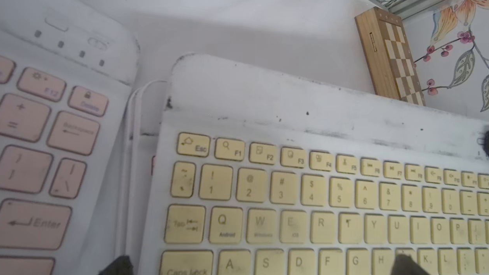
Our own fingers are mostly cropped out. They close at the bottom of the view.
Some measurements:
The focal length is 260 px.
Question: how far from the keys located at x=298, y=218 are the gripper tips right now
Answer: Approximately 1.2 inches.

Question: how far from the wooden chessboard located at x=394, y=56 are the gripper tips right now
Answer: Approximately 14.0 inches.

